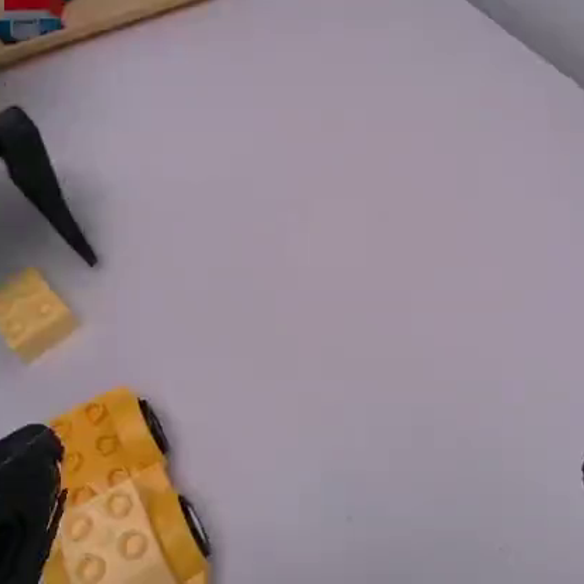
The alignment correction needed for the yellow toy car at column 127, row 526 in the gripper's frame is 8 centimeters left and 11 centimeters down.
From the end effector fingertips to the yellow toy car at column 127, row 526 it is 15 centimeters.
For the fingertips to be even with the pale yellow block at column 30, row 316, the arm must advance 17 centimeters.
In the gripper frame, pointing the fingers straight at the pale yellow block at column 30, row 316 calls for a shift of 15 centimeters left and 8 centimeters down.
